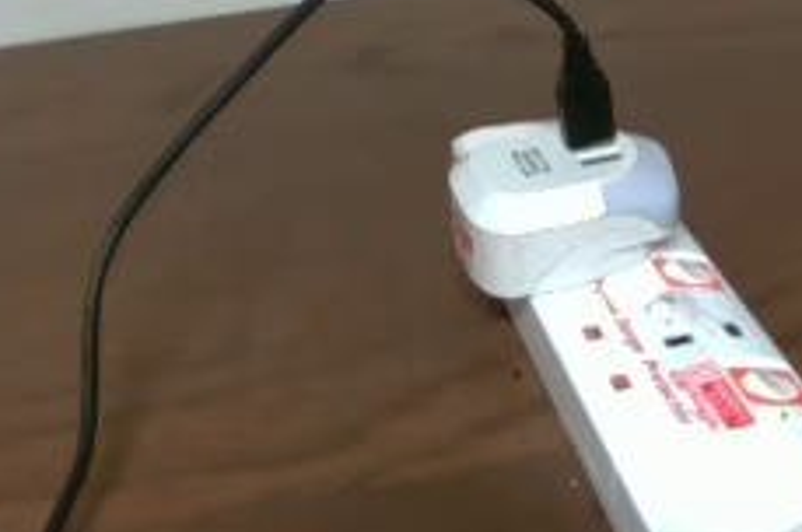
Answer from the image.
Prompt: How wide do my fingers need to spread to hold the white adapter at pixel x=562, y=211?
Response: 70 mm

